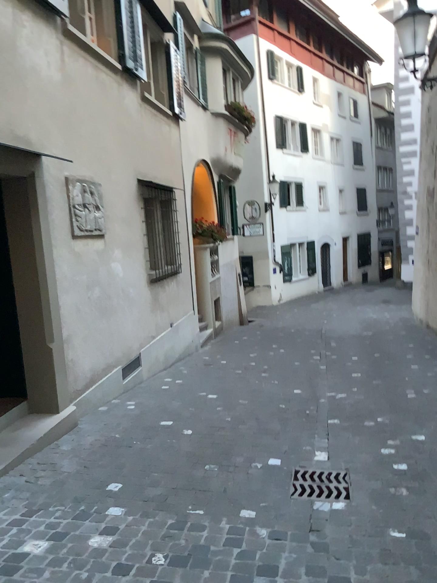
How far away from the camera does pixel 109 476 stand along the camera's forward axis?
10.8 ft

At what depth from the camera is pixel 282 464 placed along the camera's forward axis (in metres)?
3.49

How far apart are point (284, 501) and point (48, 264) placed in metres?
2.81

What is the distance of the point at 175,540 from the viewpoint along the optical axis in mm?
2445

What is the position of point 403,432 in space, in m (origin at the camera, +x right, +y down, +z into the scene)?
(1.52, 1.21, 3.95)

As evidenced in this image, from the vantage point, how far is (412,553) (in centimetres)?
227

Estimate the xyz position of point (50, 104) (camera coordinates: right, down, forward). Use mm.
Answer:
(-1564, -1683, 4496)

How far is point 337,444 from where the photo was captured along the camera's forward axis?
387 cm

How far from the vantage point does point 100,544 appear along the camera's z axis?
241 centimetres

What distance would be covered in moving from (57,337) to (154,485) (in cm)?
185

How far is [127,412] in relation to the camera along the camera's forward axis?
4863 mm

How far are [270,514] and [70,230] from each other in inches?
129

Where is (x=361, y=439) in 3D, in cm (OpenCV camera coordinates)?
(117, 126, 392)

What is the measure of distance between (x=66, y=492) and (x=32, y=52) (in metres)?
3.65

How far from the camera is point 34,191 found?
4.18 meters

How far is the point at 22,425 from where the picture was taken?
13.6ft

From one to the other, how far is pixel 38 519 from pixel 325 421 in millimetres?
2626
